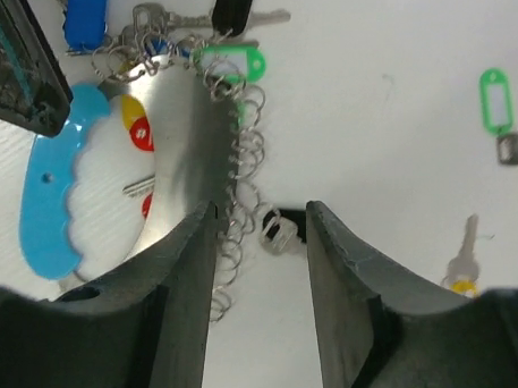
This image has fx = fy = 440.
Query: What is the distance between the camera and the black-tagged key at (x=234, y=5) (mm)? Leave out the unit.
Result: 280
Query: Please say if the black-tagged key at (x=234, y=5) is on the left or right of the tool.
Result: left
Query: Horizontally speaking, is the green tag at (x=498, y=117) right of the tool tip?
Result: yes
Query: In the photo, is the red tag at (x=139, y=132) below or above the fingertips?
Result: above
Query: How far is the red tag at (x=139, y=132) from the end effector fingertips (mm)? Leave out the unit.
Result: 146
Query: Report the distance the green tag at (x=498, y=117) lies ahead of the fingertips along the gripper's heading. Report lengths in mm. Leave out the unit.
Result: 142
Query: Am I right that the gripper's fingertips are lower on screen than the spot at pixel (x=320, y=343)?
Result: no
